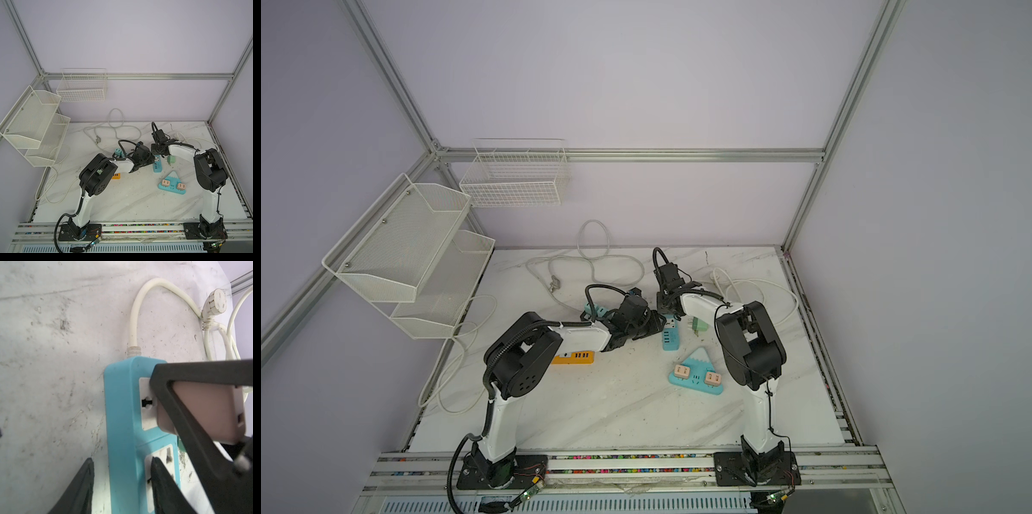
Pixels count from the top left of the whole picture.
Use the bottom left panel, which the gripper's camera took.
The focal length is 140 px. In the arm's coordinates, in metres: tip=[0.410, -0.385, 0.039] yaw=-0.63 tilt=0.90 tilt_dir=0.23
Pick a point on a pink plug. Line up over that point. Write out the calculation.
Pink plug: pixel (207, 410)
Going straight down, the gripper lands at: (122, 467)
Offset right in the picture ≈ 0.019 m
Offset up in the picture ≈ 0.035 m
Picture right, in the arm's axes = (cos(yaw), sin(yaw)) = (cos(-0.63), sin(-0.63)) = (0.808, -0.589)
Picture up, in the arm's axes = (-sin(yaw), cos(yaw)) = (0.589, 0.808)
Move = offset right × picture right + offset up × picture up = 0.019 × (0.808, -0.589) + 0.035 × (0.589, 0.808) = (0.036, 0.017) m
Target = tip + move = (0.410, -0.385) + (0.036, 0.017) = (0.446, -0.368) m
Distance to move = √(0.036² + 0.017²) = 0.040 m
Lined up before moving (within 0.02 m)? 0.040 ≥ 0.02, so no
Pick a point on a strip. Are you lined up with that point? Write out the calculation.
Strip: pixel (120, 403)
Going straight down, the gripper lands at: (122, 467)
Offset right in the picture ≈ -0.003 m
Offset up in the picture ≈ 0.040 m
Picture right, in the arm's axes = (cos(yaw), sin(yaw)) = (cos(-0.63), sin(-0.63)) = (0.808, -0.589)
Picture up, in the arm's axes = (-sin(yaw), cos(yaw)) = (0.589, 0.808)
Move = offset right × picture right + offset up × picture up = -0.003 × (0.808, -0.589) + 0.040 × (0.589, 0.808) = (0.021, 0.034) m
Target = tip + move = (0.410, -0.385) + (0.021, 0.034) = (0.431, -0.351) m
Distance to move = √(0.021² + 0.034²) = 0.040 m
Lined up (within 0.02 m)? 0.040 ≥ 0.02, so no
